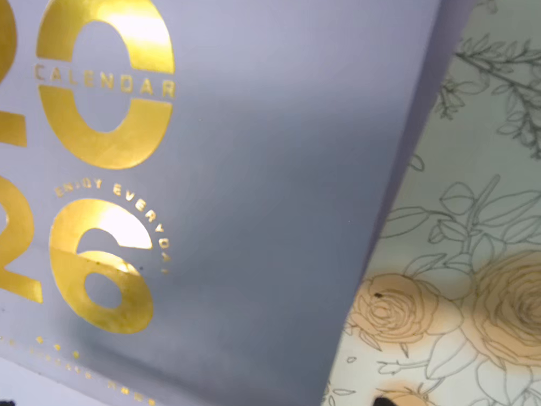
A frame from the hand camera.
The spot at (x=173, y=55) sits 78 millimeters from the camera.
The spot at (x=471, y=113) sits 127 millimeters from the camera.
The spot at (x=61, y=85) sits 82 millimeters from the camera.
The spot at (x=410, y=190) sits 134 millimeters from the camera.
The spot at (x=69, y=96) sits 82 millimeters from the camera.
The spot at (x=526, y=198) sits 131 millimeters from the camera.
